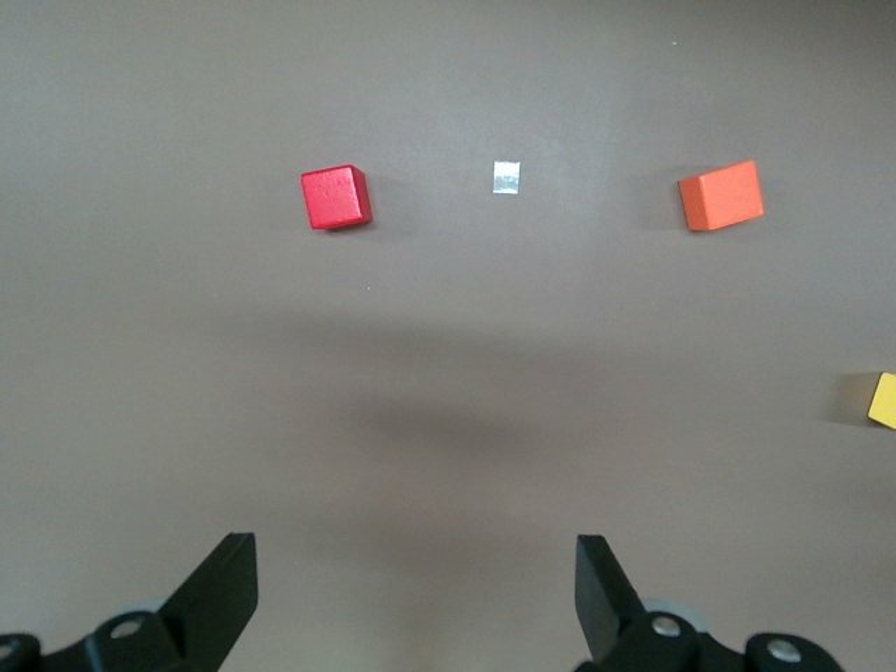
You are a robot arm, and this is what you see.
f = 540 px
If the red block located at (338, 196) and the orange cube located at (721, 193) were packed in a box in reverse order from how the photo shows them, which side would the orange cube located at (721, 193) be on, left or right? Left
Seen from the camera, does reaching the red block located at (338, 196) from its left put the hand between the orange cube located at (721, 193) and the red block located at (338, 196)? No
